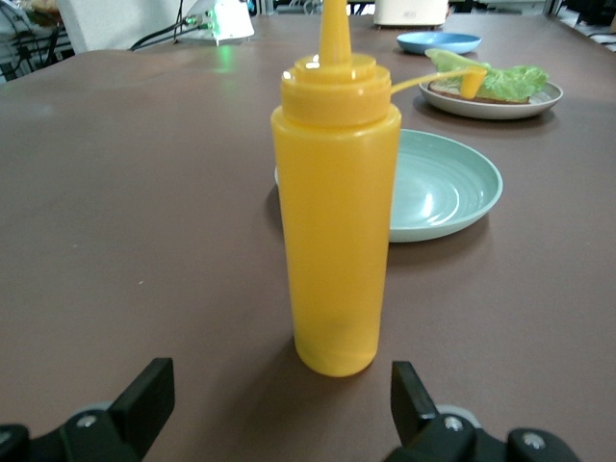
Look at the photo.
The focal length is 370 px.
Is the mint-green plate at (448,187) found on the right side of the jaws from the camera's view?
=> Yes
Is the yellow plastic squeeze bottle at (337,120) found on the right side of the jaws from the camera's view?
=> Yes
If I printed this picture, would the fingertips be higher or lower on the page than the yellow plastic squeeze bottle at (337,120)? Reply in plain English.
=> The fingertips are lower in the picture.
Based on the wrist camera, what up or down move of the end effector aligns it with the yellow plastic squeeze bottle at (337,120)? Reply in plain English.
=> It's 99 mm up.
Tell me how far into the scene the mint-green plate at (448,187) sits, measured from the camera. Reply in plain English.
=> I'd say 341 mm.
